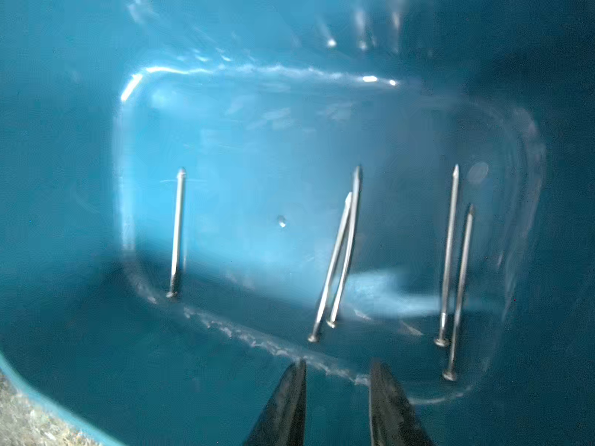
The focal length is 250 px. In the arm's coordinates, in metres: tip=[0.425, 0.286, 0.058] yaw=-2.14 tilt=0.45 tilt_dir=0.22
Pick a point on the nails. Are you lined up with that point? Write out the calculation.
Nails: pixel (177, 232)
Where the gripper would land: (358, 324)
Gap right in the image ~ -0.112 m
Gap up in the image ~ 0.038 m
Image right, in the arm's axes = (cos(yaw), sin(yaw)) = (cos(-2.14), sin(-2.14)) = (-0.539, -0.842)
Image up, in the arm's axes = (-sin(yaw), cos(yaw)) = (0.842, -0.539)
Move = gap right * image right + gap up * image up = -0.112 * (-0.539, -0.842) + 0.038 * (0.842, -0.539) = (0.092, 0.074) m
Goal = tip + move = (0.425, 0.286) + (0.092, 0.074) = (0.517, 0.360) m
Distance to move = sqrt(0.092**2 + 0.074**2) = 0.118 m
Lined up (within 0.02 m)? 0.118 >= 0.02, so no
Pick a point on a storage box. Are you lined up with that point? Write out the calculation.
Storage box: pixel (251, 154)
Where the gripper would land: (358, 324)
Gap right in the image ~ -0.058 m
Gap up in the image ~ 0.079 m
Image right, in the arm's axes = (cos(yaw), sin(yaw)) = (cos(-2.14), sin(-2.14)) = (-0.539, -0.842)
Image up, in the arm's axes = (-sin(yaw), cos(yaw)) = (0.842, -0.539)
Move = gap right * image right + gap up * image up = -0.058 * (-0.539, -0.842) + 0.079 * (0.842, -0.539) = (0.098, 0.006) m
Goal = tip + move = (0.425, 0.286) + (0.098, 0.006) = (0.523, 0.292) m
Distance to move = sqrt(0.098**2 + 0.006**2) = 0.098 m
Lined up (within 0.02 m)? 0.098 >= 0.02, so no
